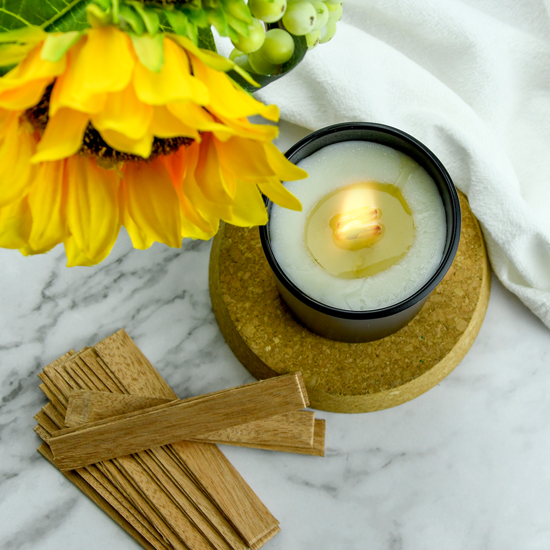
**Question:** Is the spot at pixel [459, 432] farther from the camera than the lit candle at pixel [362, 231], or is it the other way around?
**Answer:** The spot at pixel [459, 432] is the more distant one.

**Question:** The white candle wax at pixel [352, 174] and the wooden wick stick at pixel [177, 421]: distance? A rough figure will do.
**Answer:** They're about 14 centimeters apart.

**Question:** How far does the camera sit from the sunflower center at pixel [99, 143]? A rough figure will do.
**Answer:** Roughly 27 centimeters from the viewpoint.

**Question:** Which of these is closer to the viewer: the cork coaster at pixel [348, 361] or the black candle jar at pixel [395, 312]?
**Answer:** The black candle jar sits closer.

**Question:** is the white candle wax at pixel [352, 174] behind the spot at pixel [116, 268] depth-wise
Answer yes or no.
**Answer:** No.

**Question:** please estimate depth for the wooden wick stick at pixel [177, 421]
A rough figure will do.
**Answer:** 40 centimeters.

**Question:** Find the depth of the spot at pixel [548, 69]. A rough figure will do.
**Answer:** I'd estimate 43 centimeters.

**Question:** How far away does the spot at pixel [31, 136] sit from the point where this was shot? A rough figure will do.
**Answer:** Estimated at 26 centimeters.

